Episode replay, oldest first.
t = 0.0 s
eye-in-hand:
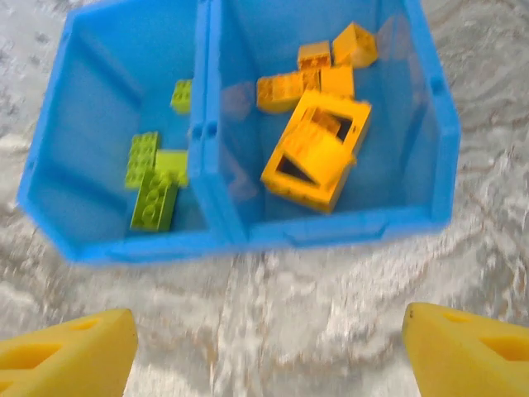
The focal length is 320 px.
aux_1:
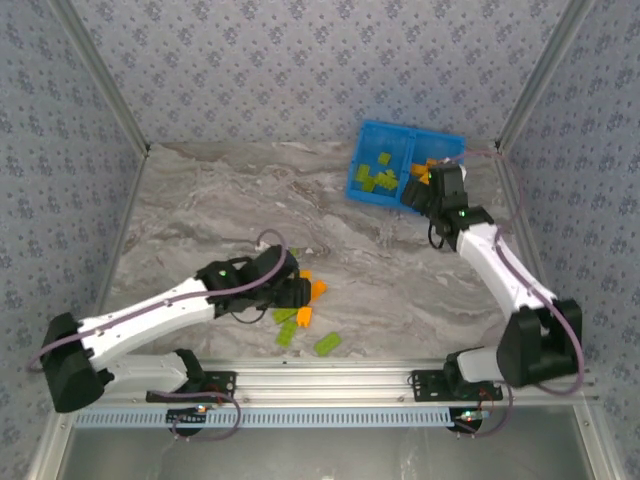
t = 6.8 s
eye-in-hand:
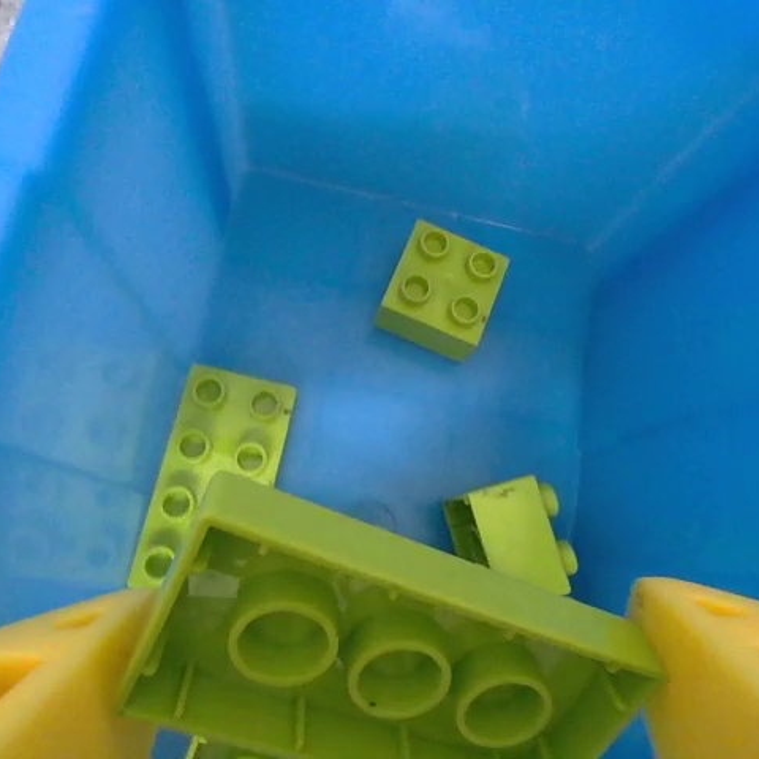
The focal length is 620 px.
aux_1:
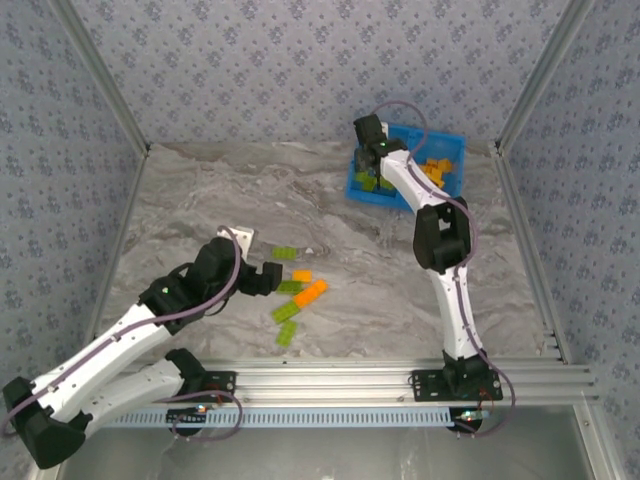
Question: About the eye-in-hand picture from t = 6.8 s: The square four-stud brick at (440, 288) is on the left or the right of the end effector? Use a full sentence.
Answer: Compared with the jaws, the square four-stud brick at (440, 288) is off to the right.

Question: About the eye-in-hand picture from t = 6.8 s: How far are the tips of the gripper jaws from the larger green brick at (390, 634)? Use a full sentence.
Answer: Distance from the claw tips to the larger green brick at (390, 634) is estimated at 1.6 cm.

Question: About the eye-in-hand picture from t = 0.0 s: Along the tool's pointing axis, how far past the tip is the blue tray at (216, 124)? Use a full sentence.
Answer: The along-axis distance from the fingertips to the blue tray at (216, 124) works out to 15.1 cm.

